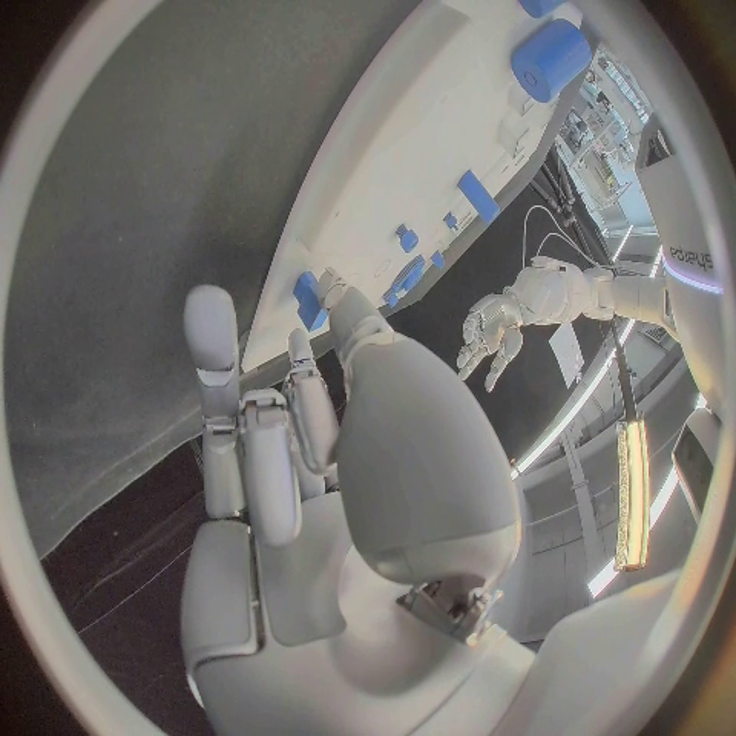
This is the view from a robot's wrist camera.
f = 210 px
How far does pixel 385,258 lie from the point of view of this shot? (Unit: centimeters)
About 17.9cm
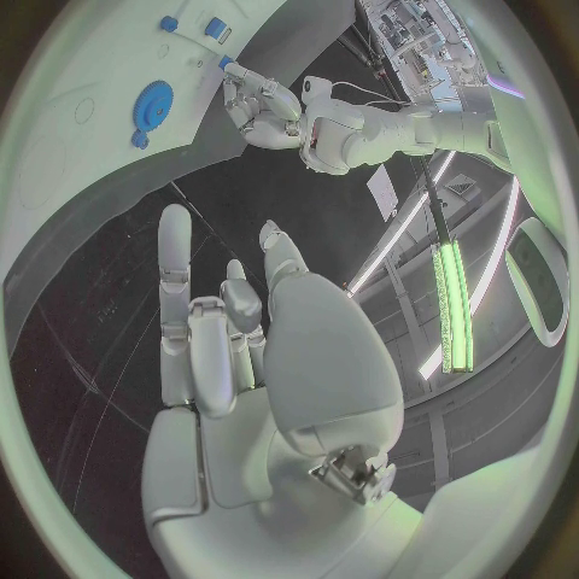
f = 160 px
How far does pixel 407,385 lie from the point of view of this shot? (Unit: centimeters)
About 191.2cm
